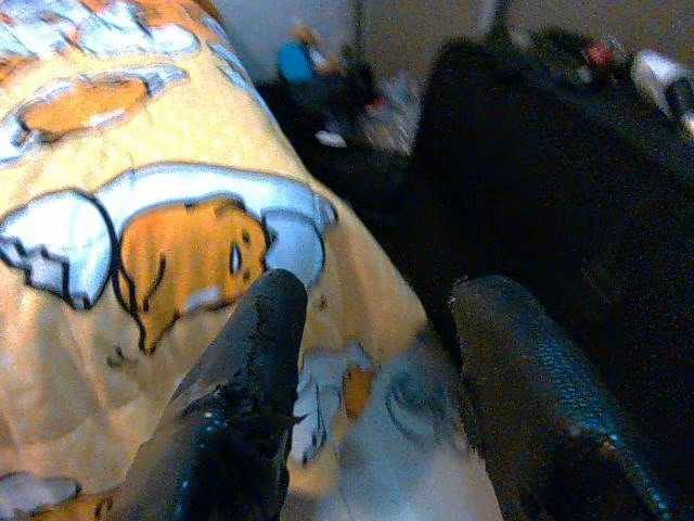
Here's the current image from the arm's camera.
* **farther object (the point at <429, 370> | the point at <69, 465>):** the point at <429, 370>
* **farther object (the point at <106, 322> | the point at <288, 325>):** the point at <106, 322>
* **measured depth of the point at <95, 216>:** 15.8 inches
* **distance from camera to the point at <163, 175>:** 17.0 inches
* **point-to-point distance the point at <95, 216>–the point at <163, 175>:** 2.9 inches
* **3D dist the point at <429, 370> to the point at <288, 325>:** 34.8 inches
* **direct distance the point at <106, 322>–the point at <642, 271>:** 21.0 inches
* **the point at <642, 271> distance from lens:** 18.0 inches
